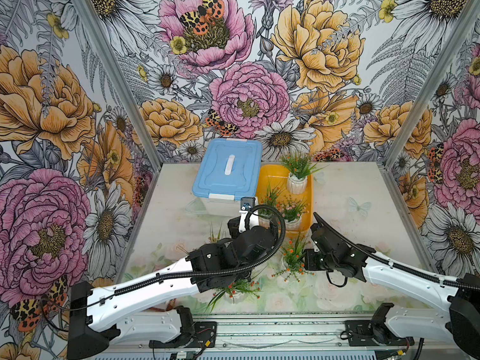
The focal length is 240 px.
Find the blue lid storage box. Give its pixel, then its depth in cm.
(229, 169), 96.8 cm
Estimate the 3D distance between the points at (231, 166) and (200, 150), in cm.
33.9
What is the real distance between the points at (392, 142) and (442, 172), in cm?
32.5
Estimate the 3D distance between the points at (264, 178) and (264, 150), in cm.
16.3
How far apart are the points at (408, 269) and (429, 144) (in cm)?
68.1
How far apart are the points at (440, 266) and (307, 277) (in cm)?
52.0
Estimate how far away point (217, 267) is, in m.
0.475
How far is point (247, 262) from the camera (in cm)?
49.9
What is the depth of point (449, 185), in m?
0.873
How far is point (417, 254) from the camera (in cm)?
93.5
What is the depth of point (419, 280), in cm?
49.0
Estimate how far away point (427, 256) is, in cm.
97.7
